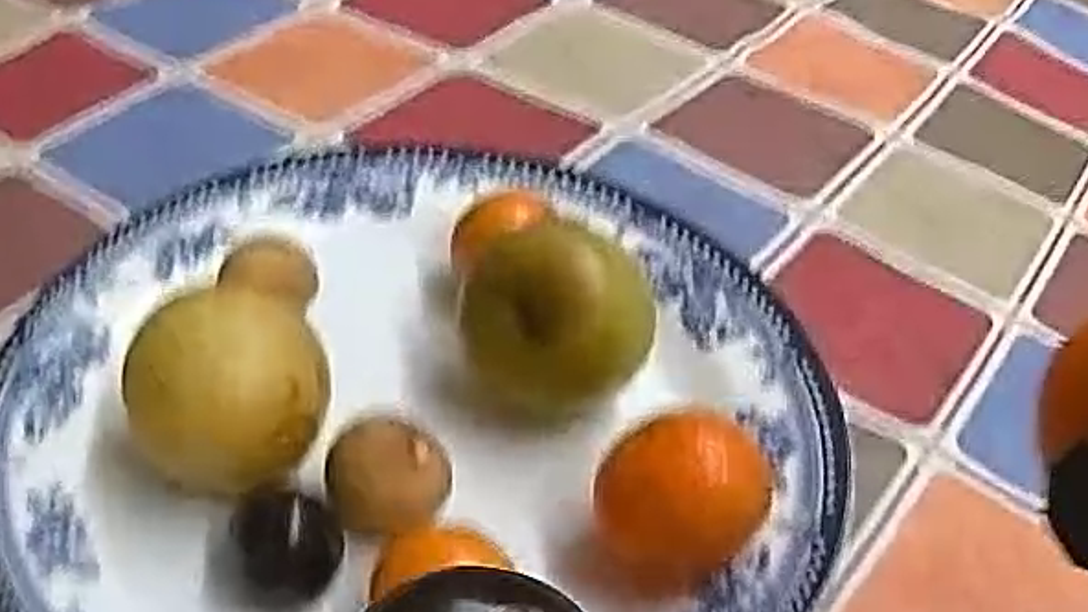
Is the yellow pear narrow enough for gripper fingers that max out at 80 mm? yes
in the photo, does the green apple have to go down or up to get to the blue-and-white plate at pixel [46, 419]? down
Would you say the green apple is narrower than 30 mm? no
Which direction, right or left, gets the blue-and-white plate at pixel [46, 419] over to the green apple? right
